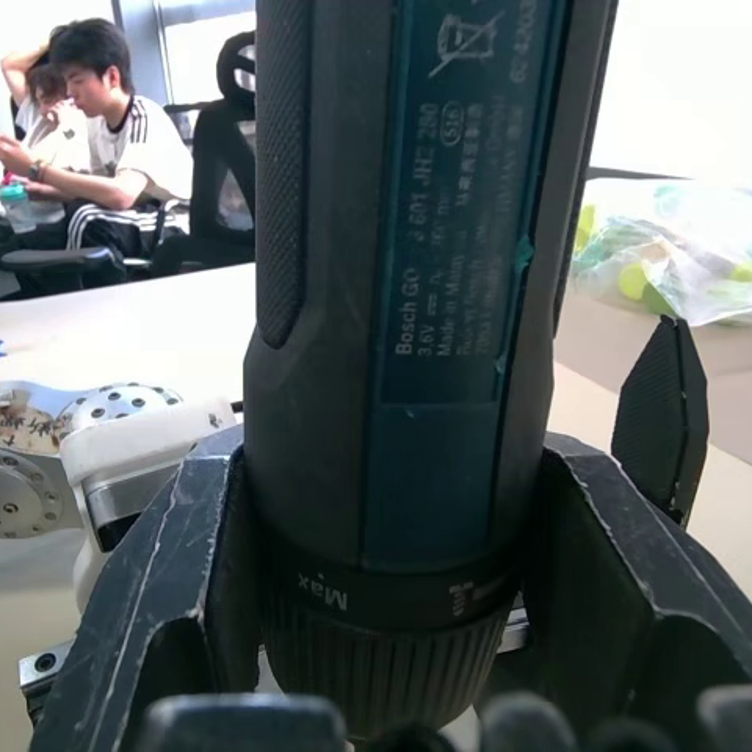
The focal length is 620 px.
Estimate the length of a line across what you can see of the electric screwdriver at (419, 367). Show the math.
Actual span ≈ 3.4 cm
Endpoints: (246, 361), (552, 372)
Span in the image = sqrt((552 - 246)^2 + (372 - 361)^2) = 306 px
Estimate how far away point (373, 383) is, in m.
0.06
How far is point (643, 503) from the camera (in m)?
0.07
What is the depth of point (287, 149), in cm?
6.1
